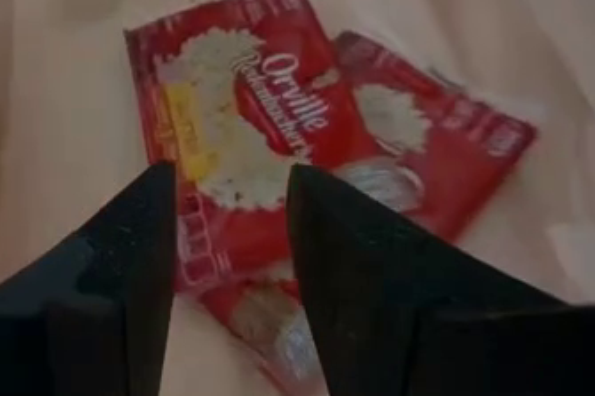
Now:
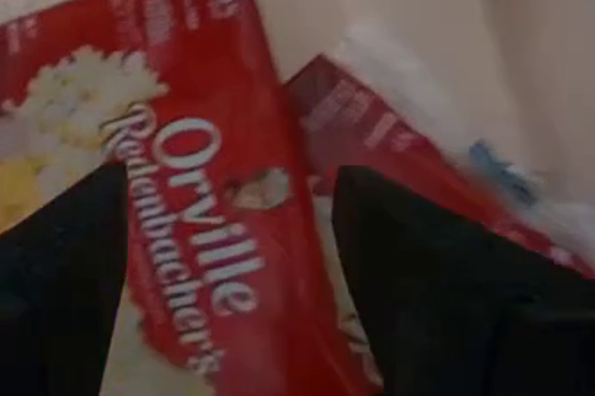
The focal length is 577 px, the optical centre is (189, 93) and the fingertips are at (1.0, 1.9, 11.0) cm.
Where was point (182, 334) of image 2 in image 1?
[289, 142]
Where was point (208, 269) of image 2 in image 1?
[299, 115]
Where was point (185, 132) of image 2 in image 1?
[279, 60]
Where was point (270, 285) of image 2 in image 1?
[333, 115]
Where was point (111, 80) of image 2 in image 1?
[231, 41]
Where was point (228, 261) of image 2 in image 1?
[310, 110]
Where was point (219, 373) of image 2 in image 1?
[311, 154]
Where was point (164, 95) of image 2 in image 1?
[263, 45]
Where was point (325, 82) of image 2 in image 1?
[350, 41]
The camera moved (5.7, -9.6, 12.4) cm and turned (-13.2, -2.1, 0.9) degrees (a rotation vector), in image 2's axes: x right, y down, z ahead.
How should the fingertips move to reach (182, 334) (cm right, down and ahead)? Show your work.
In image 1: (289, 142)
Lens distortion: small
Corrected for the turn = (289, 142) rotated by (13.2, 2.1, -0.9) degrees = (312, 6)
Parallax in y = 6 − 334 = -328 px
Pixels from centre = 6 − 93 = -87 px
Depth = (focal length × move down − pixels from centre × move ahead) ÷ parallax = (577 × (-9.6) − (-87) × 12.4) ÷ (-328) = (-5539.2 − (-1078.8)) ÷ (-328) = -4460.4 ÷ (-328) = 13.6 cm
Right of the camera = (x − centre x) × depth ÷ focal length = (182 − 189) × 13.6 ÷ 577 = -0.2 cm
Down from the camera = (y − centre y) × depth ÷ focal length = (334 − 93) × 13.6 ÷ 577 = 5.7 cm
From the fingertips = (right, down, depth) − fingertips = (-0.2, 5.7, 13.6) − (1.0, 1.9, 11.0) = (-1.2, 3.8, 2.6) cm
Between the fingers? no
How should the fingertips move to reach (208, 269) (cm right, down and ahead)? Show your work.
In image 1: (299, 115)
Lens distortion: small
Corrected for the turn = (299, 115) rotated by (13.2, 2.1, -0.9) degrees = (323, -22)
Parallax in y = -22 − 269 = -291 px
Pixels from centre = -22 − 93 = -115 px
Depth = (focal length × move down − pixels from centre × move ahead) ÷ parallax = (577 × (-9.6) − (-115) × 12.4) ÷ (-291) = (-5539.2 − (-1426)) ÷ (-291) = -4113.2 ÷ (-291) = 14.1 cm
Right of the camera = (x − centre x) × depth ÷ focal length = (208 − 189) × 14.1 ÷ 577 = 0.5 cm
Down from the camera = (y − centre y) × depth ÷ focal length = (269 − 93) × 14.1 ÷ 577 = 4.3 cm
From the fingertips = (right, down, depth) − fingertips = (0.5, 4.3, 14.1) − (1.0, 1.9, 11.0) = (-0.5, 2.4, 3.1) cm
Between the fingers? no
